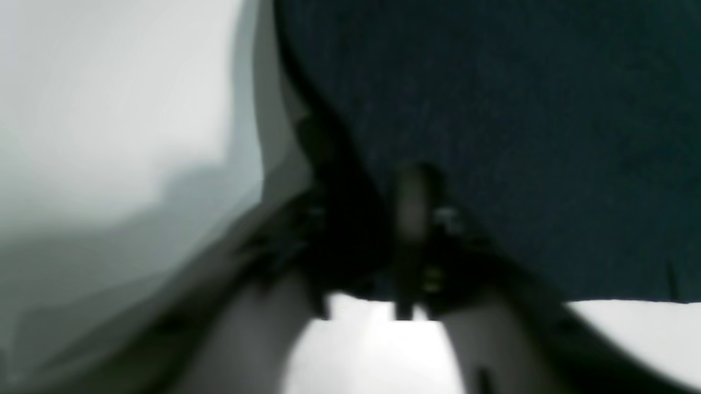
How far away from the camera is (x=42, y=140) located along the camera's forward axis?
0.297 feet

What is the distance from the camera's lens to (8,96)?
0.292 feet

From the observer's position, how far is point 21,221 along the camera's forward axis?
0.088 m

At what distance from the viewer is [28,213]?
0.291ft

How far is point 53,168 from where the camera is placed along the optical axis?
0.091 m
